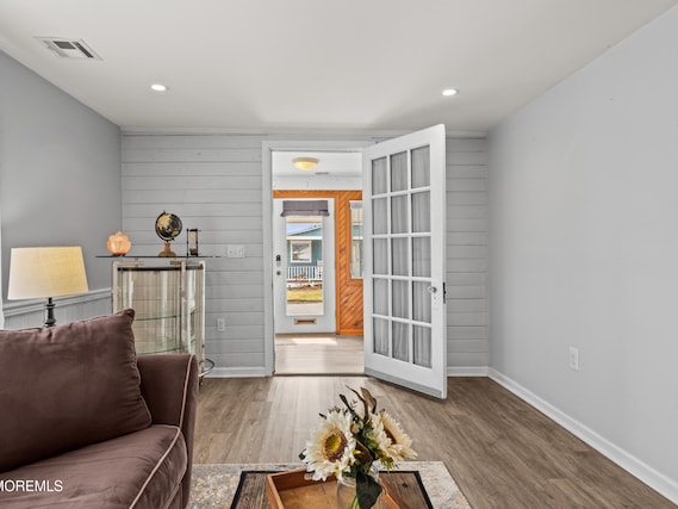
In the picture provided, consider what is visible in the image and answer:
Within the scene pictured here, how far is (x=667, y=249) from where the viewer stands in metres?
2.13

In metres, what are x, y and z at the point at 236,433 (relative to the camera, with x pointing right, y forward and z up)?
(-0.69, 2.77, -1.20)

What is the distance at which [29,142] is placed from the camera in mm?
2659

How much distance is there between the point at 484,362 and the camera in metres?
4.18

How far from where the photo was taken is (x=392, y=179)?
3839mm

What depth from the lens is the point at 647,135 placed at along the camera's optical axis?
2251 millimetres

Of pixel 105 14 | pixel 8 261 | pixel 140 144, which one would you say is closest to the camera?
pixel 105 14

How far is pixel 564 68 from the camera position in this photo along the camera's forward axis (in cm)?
280

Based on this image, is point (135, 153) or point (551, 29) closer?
point (551, 29)

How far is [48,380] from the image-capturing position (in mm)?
1421

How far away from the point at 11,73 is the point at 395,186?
2.90 m

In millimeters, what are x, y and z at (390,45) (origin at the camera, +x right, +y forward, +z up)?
(300, 2458, 1228)

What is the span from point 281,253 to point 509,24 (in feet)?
15.5

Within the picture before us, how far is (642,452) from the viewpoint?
228cm

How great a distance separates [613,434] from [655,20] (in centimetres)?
229

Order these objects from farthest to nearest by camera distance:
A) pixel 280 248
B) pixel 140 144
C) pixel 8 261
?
pixel 280 248, pixel 140 144, pixel 8 261

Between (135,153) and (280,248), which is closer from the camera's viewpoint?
(135,153)

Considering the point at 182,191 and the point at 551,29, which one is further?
the point at 182,191

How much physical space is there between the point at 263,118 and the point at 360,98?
3.11 feet

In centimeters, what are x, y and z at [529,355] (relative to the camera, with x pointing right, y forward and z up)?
(155, 343, -82)

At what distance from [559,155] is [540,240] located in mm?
646

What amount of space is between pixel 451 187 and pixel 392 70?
5.48ft

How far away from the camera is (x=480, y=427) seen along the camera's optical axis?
2901mm
